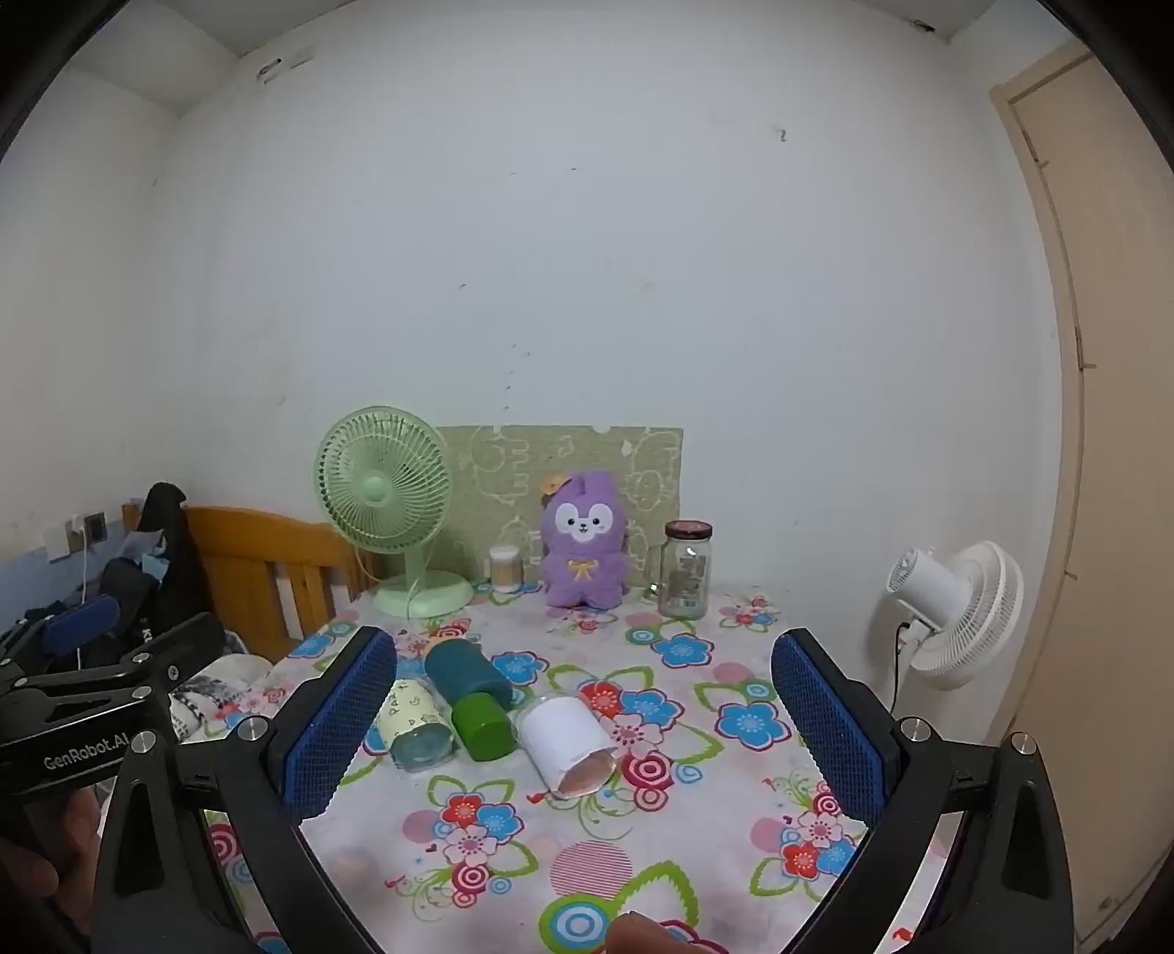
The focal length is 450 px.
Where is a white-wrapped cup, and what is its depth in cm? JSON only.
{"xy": [569, 746], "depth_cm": 31.5}
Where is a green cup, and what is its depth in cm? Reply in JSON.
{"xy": [483, 723], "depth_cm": 35.4}
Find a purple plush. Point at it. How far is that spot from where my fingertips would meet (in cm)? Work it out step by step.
Where the fingertips would meet: pixel (587, 626), depth ≈ 12.9 cm
Purple plush: pixel (585, 521), depth ≈ 71.4 cm
Ahead = object depth - fingertip depth = 71.4 - 12.9 = 58.5 cm
Right of the fingertips ≈ 0.1 cm
Down from the fingertips ≈ -0.6 cm
Total distance = √(ahead² + right² + down²) = √(58.5² + 0.1² + (-0.6)²) = 58.5 cm
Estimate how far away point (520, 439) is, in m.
0.775
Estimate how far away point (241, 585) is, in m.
0.826
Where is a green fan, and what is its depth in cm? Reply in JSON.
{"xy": [381, 468], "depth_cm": 57.7}
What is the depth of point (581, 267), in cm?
70.7
